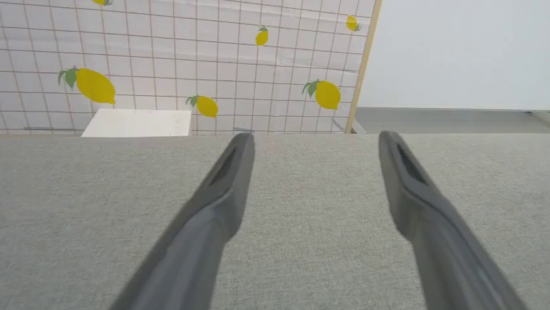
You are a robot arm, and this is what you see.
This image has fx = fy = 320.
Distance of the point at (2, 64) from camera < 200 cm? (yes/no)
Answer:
Yes
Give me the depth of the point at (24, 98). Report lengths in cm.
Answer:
The point at (24, 98) sits about 78 cm away.
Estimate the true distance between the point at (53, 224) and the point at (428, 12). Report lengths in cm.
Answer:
I get 115 cm.
